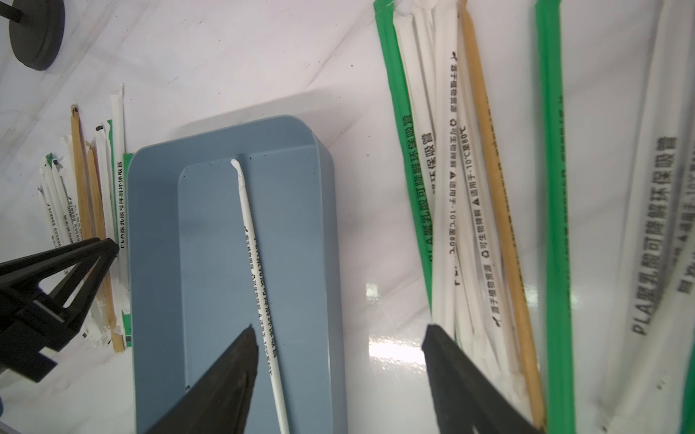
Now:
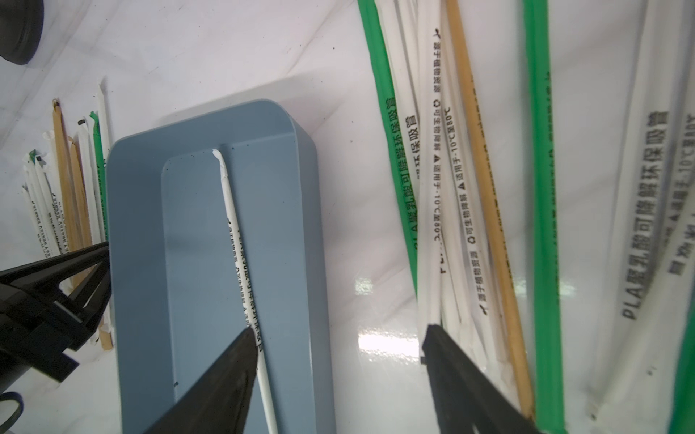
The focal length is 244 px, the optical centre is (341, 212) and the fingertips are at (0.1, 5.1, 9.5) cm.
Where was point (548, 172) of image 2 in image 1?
[561, 191]
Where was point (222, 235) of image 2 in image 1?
[238, 243]
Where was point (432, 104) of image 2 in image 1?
[448, 123]
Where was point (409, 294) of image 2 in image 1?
[423, 305]
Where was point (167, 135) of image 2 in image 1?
[187, 145]
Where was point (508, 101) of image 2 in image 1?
[522, 122]
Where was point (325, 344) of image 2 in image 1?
[339, 351]
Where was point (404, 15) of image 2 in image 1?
[422, 38]
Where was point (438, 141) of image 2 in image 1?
[454, 158]
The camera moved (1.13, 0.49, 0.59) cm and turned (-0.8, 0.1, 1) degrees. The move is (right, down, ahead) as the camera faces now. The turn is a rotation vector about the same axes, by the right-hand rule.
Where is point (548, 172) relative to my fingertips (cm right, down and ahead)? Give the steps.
Same point in image 1: (561, 191)
Lens distortion: small
Corrected for the turn = (561, 191) rotated by (0.8, -0.1, -1) degrees = (560, 184)
Disparity in x = 560 - 548 = 12 px
Pixels from centre = 560 - 341 = 219 px
Depth = (focal length * move right - pixels from centre * move ahead) / disparity = (244 * 1.13 - 219 * 0.59) / 12 = (275.72 - 129.21) / 12 = 146.51 / 12 = 12.2 cm
Right of the camera: about 10.4 cm
Down from the camera: about -1.8 cm
Offset = (right, down, depth) - fingertips = (10.4, -1.8, 12.2) - (0.1, 5.1, 9.5) = (10.3, -6.9, 2.7) cm
Between the fingers? no
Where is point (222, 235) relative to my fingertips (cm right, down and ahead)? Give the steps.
Same point in image 1: (238, 243)
Lens distortion: small
Corrected for the turn = (238, 243) rotated by (0.8, -0.1, -1) degrees = (238, 241)
Disparity in x = 238 - 222 = 16 px
Pixels from centre = 238 - 341 = -103 px
Depth = (focal length * move right - pixels from centre * move ahead) / disparity = (244 * 1.13 - (-103) * 0.59) / 16 = (275.72 - (-60.77)) / 16 = 336.49 / 16 = 21.0 cm
Right of the camera = (x - centre x) * depth / focal length = (222 - 341) * 21.0 / 244 = -10.2 cm
Down from the camera = (y - centre y) * depth / focal length = (235 - 212) * 21.0 / 244 = 2.0 cm
Offset = (right, down, depth) - fingertips = (-10.2, 2.0, 21.0) - (0.1, 5.1, 9.5) = (-10.3, -3.1, 11.5) cm
Between the fingers? no
